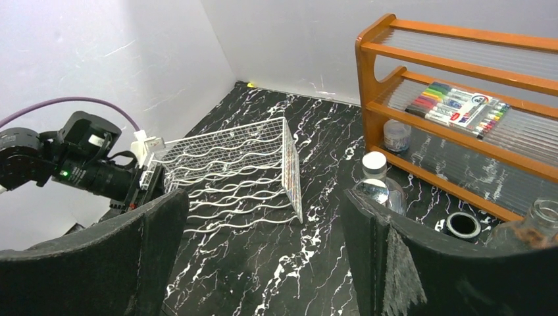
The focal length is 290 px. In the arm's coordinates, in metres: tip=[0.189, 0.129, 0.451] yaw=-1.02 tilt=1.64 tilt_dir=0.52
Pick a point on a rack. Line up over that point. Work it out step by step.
Rack: pixel (510, 59)
Spot straight below the gripper: below the picture
Offset right in the picture ≈ 0.294 m
Offset up in the picture ≈ 0.269 m
Picture right, in the arm's axes = (cos(yaw), sin(yaw)) = (cos(-1.02), sin(-1.02)) = (0.523, -0.852)
Picture up, in the arm's axes = (-sin(yaw), cos(yaw)) = (0.852, 0.523)
Move = offset right * picture right + offset up * picture up = 0.294 * (0.523, -0.852) + 0.269 * (0.852, 0.523) = (0.383, -0.110) m
New position = tip + move = (0.189, 0.129) + (0.383, -0.110) = (0.572, 0.019) m
Distance to move = sqrt(0.383^2 + (-0.110)^2) = 0.398 m
Lined up to begin with (within 0.02 m)? 0.398 >= 0.02, so no
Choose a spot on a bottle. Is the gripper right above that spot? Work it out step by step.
Bottle: pixel (530, 234)
Spot straight below the gripper: below the picture
Offset right in the picture ≈ 0.219 m
Offset up in the picture ≈ 0.057 m
Picture right, in the arm's axes = (cos(yaw), sin(yaw)) = (cos(-1.02), sin(-1.02)) = (0.523, -0.852)
Picture up, in the arm's axes = (-sin(yaw), cos(yaw)) = (0.852, 0.523)
Move = offset right * picture right + offset up * picture up = 0.219 * (0.523, -0.852) + 0.057 * (0.852, 0.523) = (0.163, -0.157) m
New position = tip + move = (0.189, 0.129) + (0.163, -0.157) = (0.352, -0.028) m
Distance to move = sqrt(0.163^2 + (-0.157)^2) = 0.226 m
Lined up (within 0.02 m)? 0.226 >= 0.02, so no
